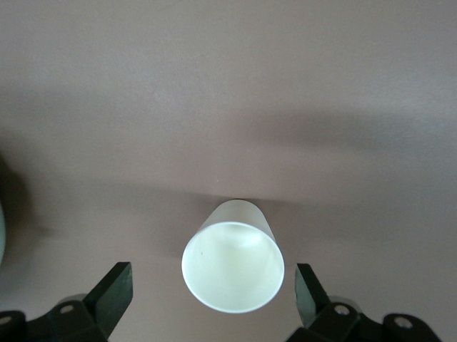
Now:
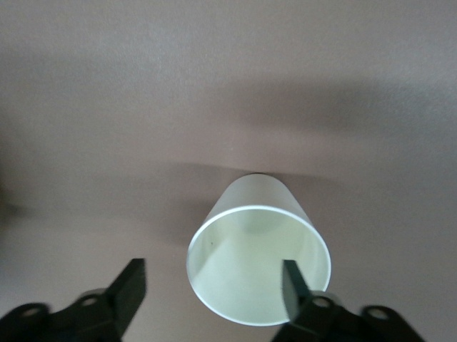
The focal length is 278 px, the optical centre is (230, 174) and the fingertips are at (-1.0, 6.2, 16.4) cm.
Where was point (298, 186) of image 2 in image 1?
[270, 209]
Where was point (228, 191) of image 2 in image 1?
[214, 212]
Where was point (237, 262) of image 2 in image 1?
[222, 268]
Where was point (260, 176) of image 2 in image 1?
[239, 201]
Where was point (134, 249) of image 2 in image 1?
[140, 262]
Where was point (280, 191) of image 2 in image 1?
[255, 213]
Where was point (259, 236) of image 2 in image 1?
[238, 250]
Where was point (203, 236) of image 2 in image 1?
[194, 247]
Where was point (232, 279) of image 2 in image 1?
[217, 281]
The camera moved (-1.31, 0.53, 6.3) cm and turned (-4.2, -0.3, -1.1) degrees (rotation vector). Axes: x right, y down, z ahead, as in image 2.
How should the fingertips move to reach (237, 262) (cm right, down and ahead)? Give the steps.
In image 1: (222, 268)
Lens distortion: small
Without the rotation = (222, 268) rotated by (4.2, 0.3, 1.1) degrees = (222, 246)
Shift in y = 246 - 262 = -16 px
Pixels from centre = 246 - 174 = 72 px
Depth = (focal length · move down - pixels from centre · move ahead) / shift = (278 · 0.53 - 72 · 6.3) / (-16) = (147.34 - 453.6) / (-16) = -306.26 / (-16) = 19.1 cm
Right of the camera = (x - centre x) · depth / focal length = (237 - 230) · 19.1 / 278 = 0.5 cm
Down from the camera = (y - centre y) · depth / focal length = (262 - 174) · 19.1 / 278 = 6.0 cm
From the fingertips = (right, down, depth) - fingertips = (0.5, 6.0, 19.1) - (-1.0, 6.2, 16.4) = (1.5, -0.2, 2.7) cm
Would the fingertips close on that exact spot? no
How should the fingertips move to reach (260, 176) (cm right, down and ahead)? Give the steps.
In image 1: (239, 201)
Lens distortion: small
Without the rotation = (239, 201) rotated by (4.2, 0.3, 1.1) degrees = (240, 181)
Shift in x = 240 - 260 = -20 px
Pixels from centre = 240 - 230 = 10 px
Depth = (focal length · move right - pixels from centre · move ahead) / shift = (278 · (-1.31) - 10 · 6.3) / (-20) = (-364.18 - 63) / (-20) = -427.18 / (-20) = 21.4 cm
Right of the camera = (x - centre x) · depth / focal length = (260 - 230) · 21.4 / 278 = 2.3 cm
Down from the camera = (y - centre y) · depth / focal length = (176 - 174) · 21.4 / 278 = 0.2 cm
From the fingertips = (right, down, depth) - fingertips = (2.3, 0.2, 21.4) - (-1.0, 6.2, 16.4) = (3.3, -6.0, 5.0) cm
Would the fingertips close on that exact spot? no
